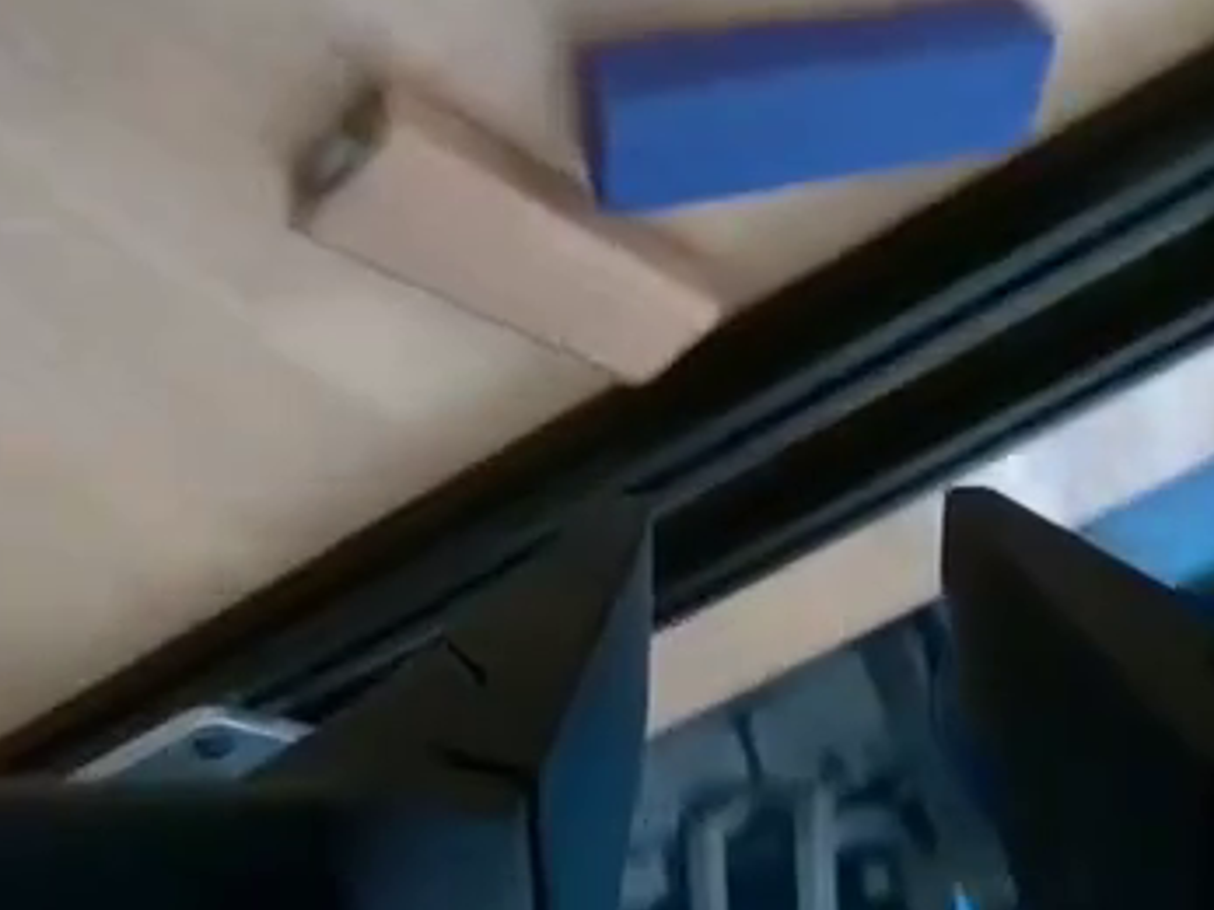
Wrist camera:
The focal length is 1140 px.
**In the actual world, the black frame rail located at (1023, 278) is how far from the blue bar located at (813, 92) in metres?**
0.074 metres

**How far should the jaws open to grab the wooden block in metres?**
0.029 metres

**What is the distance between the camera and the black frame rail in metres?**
0.227 metres

